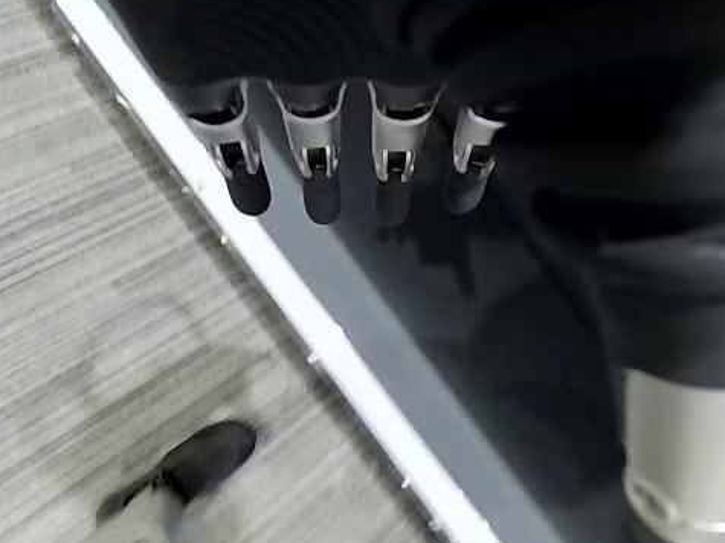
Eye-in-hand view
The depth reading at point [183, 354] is 591 mm.
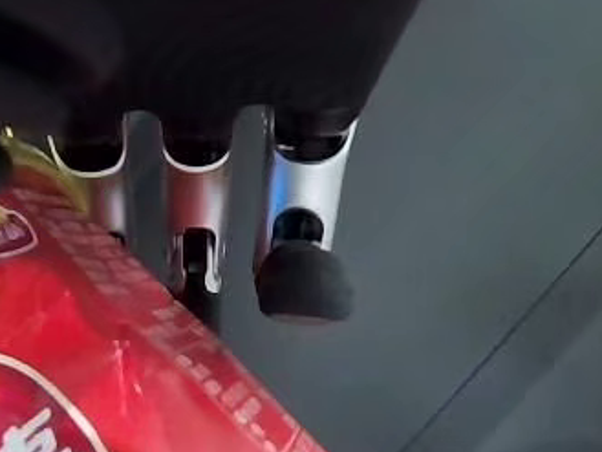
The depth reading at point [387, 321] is 444 mm.
